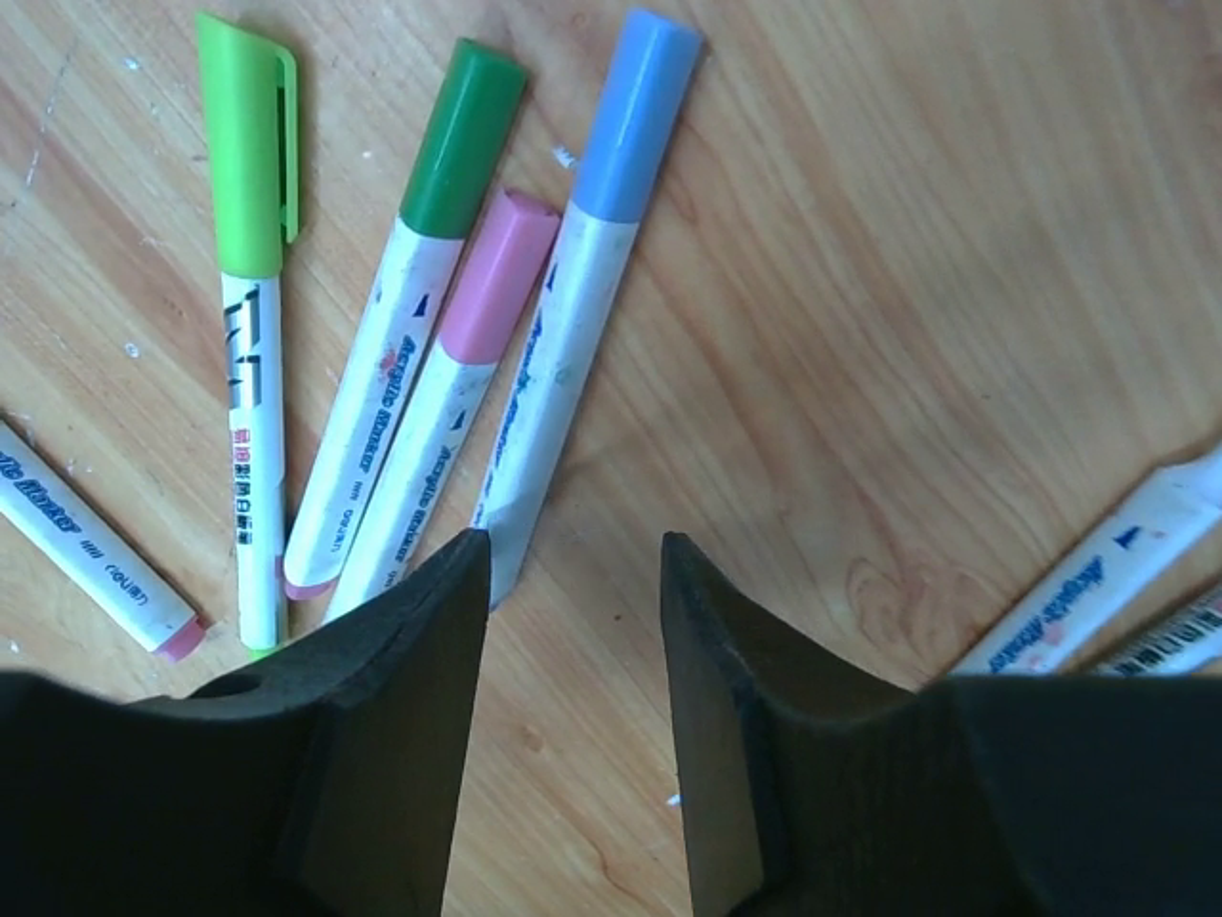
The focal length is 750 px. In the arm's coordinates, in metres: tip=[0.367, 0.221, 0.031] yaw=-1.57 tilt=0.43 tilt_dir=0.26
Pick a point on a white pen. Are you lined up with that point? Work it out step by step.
White pen: pixel (510, 247)
Going straight down, the gripper lands at: (583, 515)
Error right in the picture ≈ -0.012 m
Error up in the picture ≈ 0.058 m
Picture right, in the arm's axes = (cos(yaw), sin(yaw)) = (cos(-1.57), sin(-1.57)) = (0.001, -1.000)
Picture up, in the arm's axes = (-sin(yaw), cos(yaw)) = (1.000, 0.001)
Move = error right × picture right + error up × picture up = -0.012 × (0.001, -1.000) + 0.058 × (1.000, 0.001) = (0.058, 0.012) m
Target = tip + move = (0.367, 0.221) + (0.058, 0.012) = (0.425, 0.233) m
Distance to move = √(0.058² + 0.012²) = 0.059 m
Lined up (within 0.02 m)? 0.059 ≥ 0.02, so no
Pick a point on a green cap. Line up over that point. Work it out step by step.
Green cap: pixel (485, 81)
Going straight down, the gripper lands at: (583, 515)
Error right in the picture ≈ -0.014 m
Error up in the picture ≈ 0.084 m
Picture right, in the arm's axes = (cos(yaw), sin(yaw)) = (cos(-1.57), sin(-1.57)) = (0.001, -1.000)
Picture up, in the arm's axes = (-sin(yaw), cos(yaw)) = (1.000, 0.001)
Move = error right × picture right + error up × picture up = -0.014 × (0.001, -1.000) + 0.084 × (1.000, 0.001) = (0.084, 0.014) m
Target = tip + move = (0.367, 0.221) + (0.084, 0.014) = (0.451, 0.235) m
Distance to move = √(0.084² + 0.014²) = 0.085 m
Already lined up (within 0.02 m)? 0.085 ≥ 0.02, so no
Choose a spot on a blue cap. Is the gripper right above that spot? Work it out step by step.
Blue cap: pixel (655, 52)
Going straight down, the gripper lands at: (583, 515)
Error right in the picture ≈ 0.013 m
Error up in the picture ≈ 0.088 m
Picture right, in the arm's axes = (cos(yaw), sin(yaw)) = (cos(-1.57), sin(-1.57)) = (0.001, -1.000)
Picture up, in the arm's axes = (-sin(yaw), cos(yaw)) = (1.000, 0.001)
Move = error right × picture right + error up × picture up = 0.013 × (0.001, -1.000) + 0.088 × (1.000, 0.001) = (0.088, -0.013) m
Target = tip + move = (0.367, 0.221) + (0.088, -0.013) = (0.455, 0.208) m
Distance to move = √(0.088² + (-0.013)²) = 0.089 m
Lined up (within 0.02 m)? 0.089 ≥ 0.02, so no
